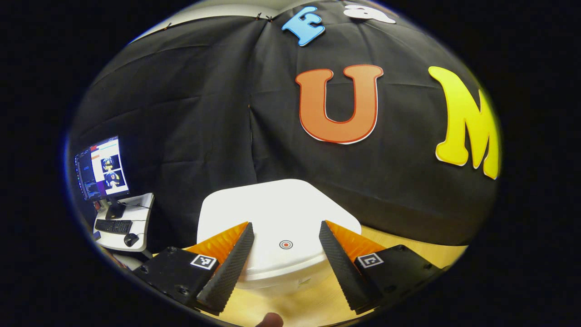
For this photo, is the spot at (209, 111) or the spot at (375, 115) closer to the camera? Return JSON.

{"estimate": "spot at (375, 115)"}

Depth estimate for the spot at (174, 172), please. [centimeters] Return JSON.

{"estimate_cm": 55.6}

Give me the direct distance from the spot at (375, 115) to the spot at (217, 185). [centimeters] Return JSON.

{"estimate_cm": 73.2}

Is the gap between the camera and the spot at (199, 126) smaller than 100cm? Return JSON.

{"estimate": true}

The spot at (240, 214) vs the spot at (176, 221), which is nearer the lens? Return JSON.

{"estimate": "spot at (240, 214)"}

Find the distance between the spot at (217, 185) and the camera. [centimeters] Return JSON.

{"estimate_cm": 66.5}

